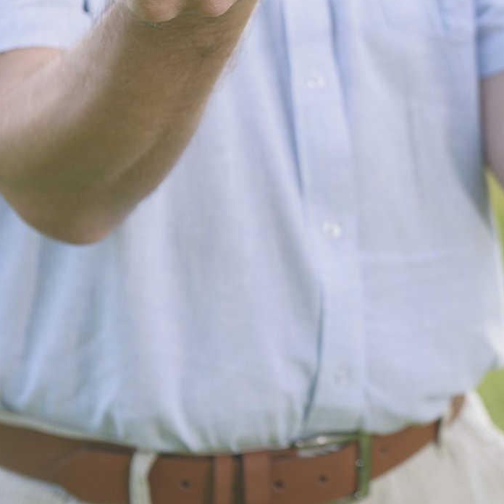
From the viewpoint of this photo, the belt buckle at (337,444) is 4.2 ft away.
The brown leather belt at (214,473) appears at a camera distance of 4.1 ft.
